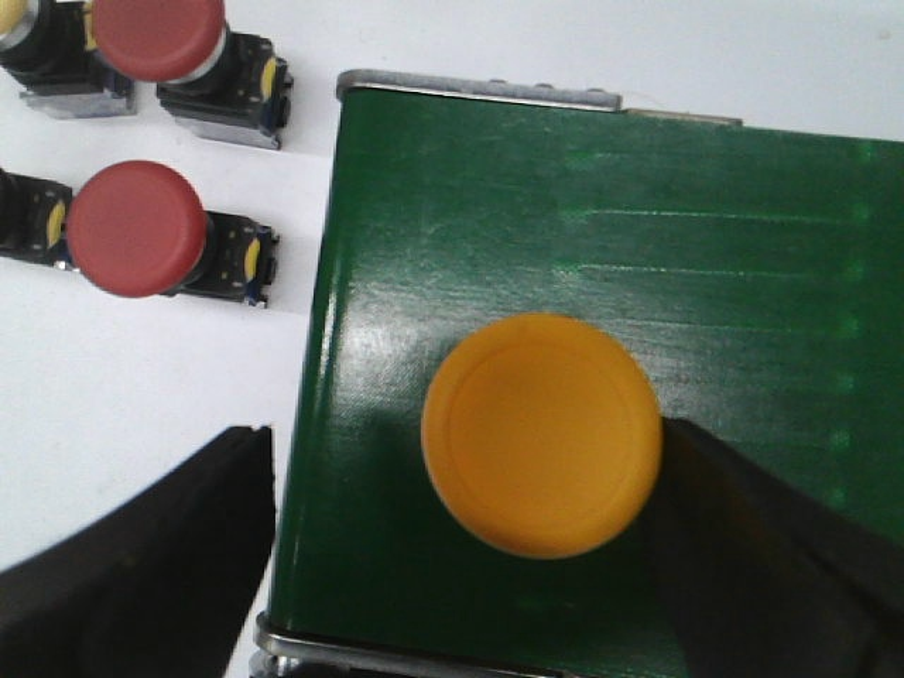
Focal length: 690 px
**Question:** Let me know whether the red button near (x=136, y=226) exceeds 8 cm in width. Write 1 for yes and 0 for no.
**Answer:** 0

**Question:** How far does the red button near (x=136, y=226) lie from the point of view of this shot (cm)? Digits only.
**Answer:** 18.9

